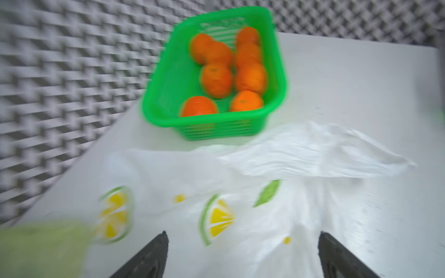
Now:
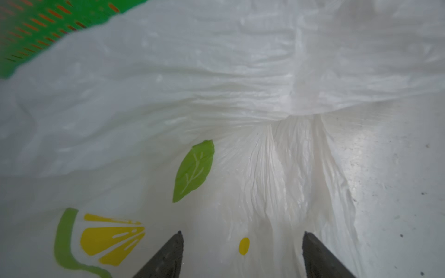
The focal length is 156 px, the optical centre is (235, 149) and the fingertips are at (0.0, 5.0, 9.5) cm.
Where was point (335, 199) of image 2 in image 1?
[335, 219]
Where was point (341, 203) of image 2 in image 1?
[338, 222]
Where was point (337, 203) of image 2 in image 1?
[336, 221]
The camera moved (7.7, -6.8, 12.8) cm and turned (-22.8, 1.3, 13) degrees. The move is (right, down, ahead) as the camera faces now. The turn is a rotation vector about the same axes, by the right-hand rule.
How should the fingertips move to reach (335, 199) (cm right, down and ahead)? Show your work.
Same point in image 1: (335, 219)
Lens distortion: small
Corrected for the turn = (335, 219) rotated by (22.8, -1.3, -13) degrees = (329, 131)
Shift in y = 131 - 199 = -68 px
Pixels from centre = 131 - 149 = -18 px
Depth = (focal length * move down - pixels from centre * move ahead) / shift = (156 * (-6.8) - (-18) * 12.8) / (-68) = (-1060.8 - (-230.4)) / (-68) = -830.4 / (-68) = 12.2 cm
Right of the camera ~ 7.8 cm
Down from the camera ~ 3.6 cm
From the fingertips = (right, down, depth) - fingertips = (7.8, 3.6, 12.2) - (0.0, 5.0, 9.5) = (7.8, -1.4, 2.7) cm
If I closed now, would that point be between the fingertips? no
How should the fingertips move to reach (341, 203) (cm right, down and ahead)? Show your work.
Same point in image 1: (338, 222)
Lens distortion: small
Corrected for the turn = (338, 222) rotated by (22.8, -1.3, -13) degrees = (332, 133)
Shift in y = 133 - 203 = -70 px
Pixels from centre = 133 - 149 = -16 px
Depth = (focal length * move down - pixels from centre * move ahead) / shift = (156 * (-6.8) - (-16) * 12.8) / (-70) = (-1060.8 - (-204.8)) / (-70) = -856 / (-70) = 12.2 cm
Right of the camera ~ 8.2 cm
Down from the camera ~ 3.9 cm
From the fingertips = (right, down, depth) - fingertips = (8.2, 3.9, 12.2) - (0.0, 5.0, 9.5) = (8.2, -1.1, 2.7) cm
If I closed now, would that point be between the fingertips? no
